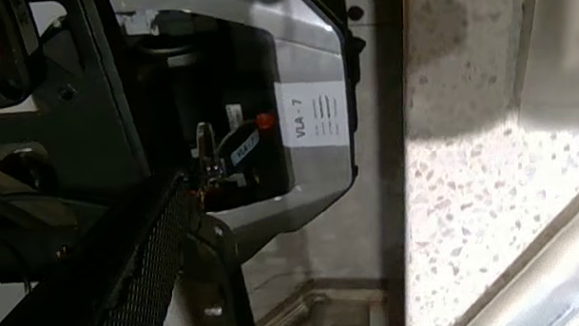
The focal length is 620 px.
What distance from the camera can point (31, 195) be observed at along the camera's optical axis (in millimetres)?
334

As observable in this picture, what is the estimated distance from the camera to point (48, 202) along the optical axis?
0.339 m

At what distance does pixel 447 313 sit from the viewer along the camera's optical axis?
253mm

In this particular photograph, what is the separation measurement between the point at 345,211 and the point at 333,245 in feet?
0.324

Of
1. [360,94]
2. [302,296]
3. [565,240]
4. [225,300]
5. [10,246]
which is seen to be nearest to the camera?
[565,240]

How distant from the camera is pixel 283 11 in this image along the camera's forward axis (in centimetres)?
83.6

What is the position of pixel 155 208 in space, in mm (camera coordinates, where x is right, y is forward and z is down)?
(-23, 110, 8)

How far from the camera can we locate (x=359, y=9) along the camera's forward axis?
1039mm

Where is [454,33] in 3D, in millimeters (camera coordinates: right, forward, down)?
(52, 191, -40)

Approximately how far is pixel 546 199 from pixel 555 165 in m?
0.014

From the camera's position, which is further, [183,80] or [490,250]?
[183,80]

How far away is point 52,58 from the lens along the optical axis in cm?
29.6

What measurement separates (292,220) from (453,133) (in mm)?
813

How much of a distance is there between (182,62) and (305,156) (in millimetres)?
221

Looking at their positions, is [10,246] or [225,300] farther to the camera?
[225,300]

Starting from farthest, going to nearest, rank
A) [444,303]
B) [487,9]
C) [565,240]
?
[444,303] > [565,240] > [487,9]

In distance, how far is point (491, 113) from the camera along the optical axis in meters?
0.203

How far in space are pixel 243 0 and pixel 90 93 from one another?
21.94 inches

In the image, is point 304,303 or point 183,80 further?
point 304,303

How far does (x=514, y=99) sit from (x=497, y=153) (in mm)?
21

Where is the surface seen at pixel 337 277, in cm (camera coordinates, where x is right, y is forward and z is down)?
(11.1, 135.4, 25.4)

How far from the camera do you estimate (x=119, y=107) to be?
30.6cm

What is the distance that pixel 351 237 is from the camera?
1.289 meters
